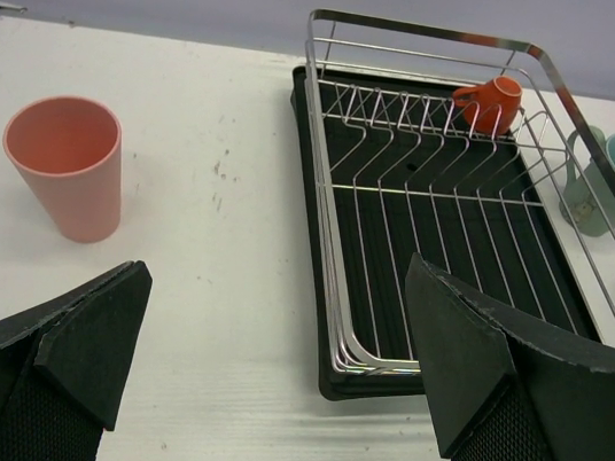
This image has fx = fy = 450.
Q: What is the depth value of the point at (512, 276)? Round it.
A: 49 cm from the camera.
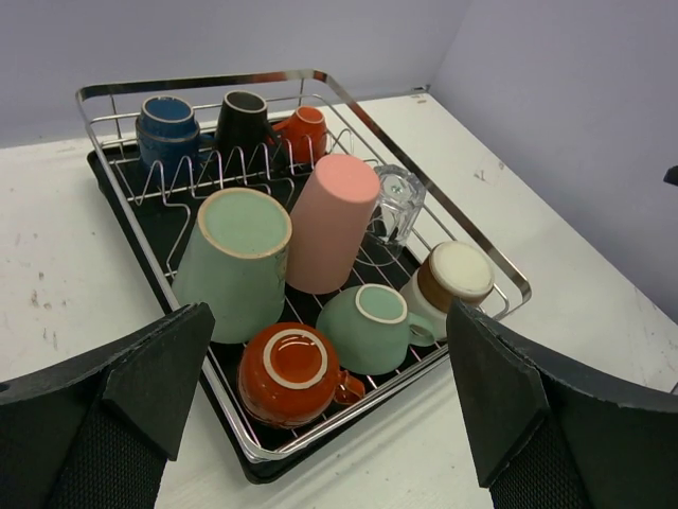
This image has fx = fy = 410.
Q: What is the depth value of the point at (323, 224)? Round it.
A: 36 cm from the camera.
